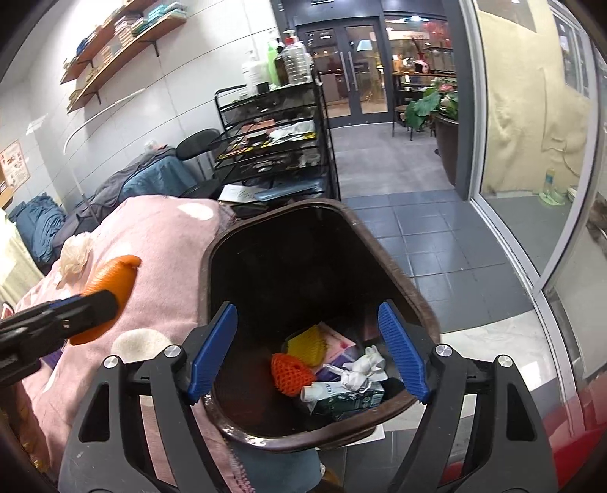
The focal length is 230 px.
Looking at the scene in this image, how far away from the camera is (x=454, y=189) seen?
1440mm

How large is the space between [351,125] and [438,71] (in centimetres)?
195.0

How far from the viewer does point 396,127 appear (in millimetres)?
3246

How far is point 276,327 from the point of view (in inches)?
18.15

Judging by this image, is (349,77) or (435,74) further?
(349,77)

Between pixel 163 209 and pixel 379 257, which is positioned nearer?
pixel 379 257

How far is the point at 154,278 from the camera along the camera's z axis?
0.213 meters

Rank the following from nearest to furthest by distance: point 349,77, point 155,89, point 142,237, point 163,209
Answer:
point 142,237 < point 163,209 < point 155,89 < point 349,77

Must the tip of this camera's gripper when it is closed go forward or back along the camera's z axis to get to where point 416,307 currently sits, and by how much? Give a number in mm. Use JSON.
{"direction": "forward", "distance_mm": 50}

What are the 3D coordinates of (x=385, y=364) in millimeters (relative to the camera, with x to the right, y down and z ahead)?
(119, 183, 311)

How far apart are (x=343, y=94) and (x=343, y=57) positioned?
0.713 m

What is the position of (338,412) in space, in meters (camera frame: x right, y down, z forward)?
(0.049, 0.268, 0.303)

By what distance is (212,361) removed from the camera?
7.8cm

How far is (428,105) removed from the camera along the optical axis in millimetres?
1397

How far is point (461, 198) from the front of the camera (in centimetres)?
132.3

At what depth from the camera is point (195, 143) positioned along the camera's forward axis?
110.8 centimetres

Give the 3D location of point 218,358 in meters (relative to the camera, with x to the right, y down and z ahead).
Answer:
(-0.037, 0.047, 0.083)

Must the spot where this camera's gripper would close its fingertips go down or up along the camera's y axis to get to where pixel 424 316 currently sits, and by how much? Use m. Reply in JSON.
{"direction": "down", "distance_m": 0.022}

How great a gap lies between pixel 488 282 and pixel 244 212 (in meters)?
1.063

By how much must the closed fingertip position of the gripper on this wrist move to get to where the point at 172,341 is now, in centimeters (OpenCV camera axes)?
(-11.6, 4.6, 3.3)

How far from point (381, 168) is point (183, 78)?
6.100 ft

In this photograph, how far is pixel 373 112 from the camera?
11.692 feet

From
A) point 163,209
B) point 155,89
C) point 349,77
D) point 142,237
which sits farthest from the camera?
point 349,77

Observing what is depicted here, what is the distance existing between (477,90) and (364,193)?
117.8cm

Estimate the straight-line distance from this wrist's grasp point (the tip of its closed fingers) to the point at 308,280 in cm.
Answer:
29.0

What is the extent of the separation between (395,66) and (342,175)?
2.664m
